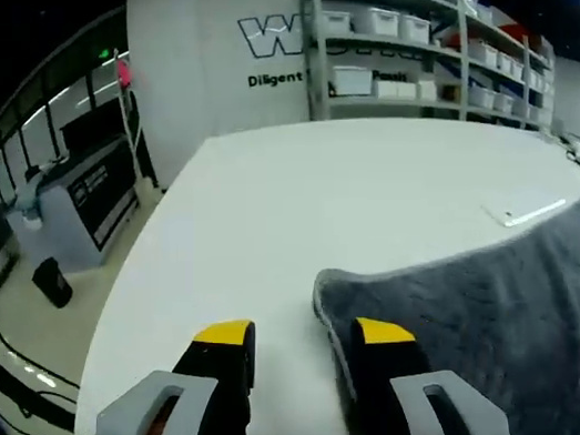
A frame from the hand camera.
### Which one is more in the foreground, the white tabletop at 307,208 or the surface at 142,155?
white tabletop at 307,208

### The white tabletop at 307,208 to the back wall at 219,52, how far? [feet] Number only.
7.4

### Need the farther of the surface at 306,175 and the surface at 173,145 from the camera.
surface at 173,145

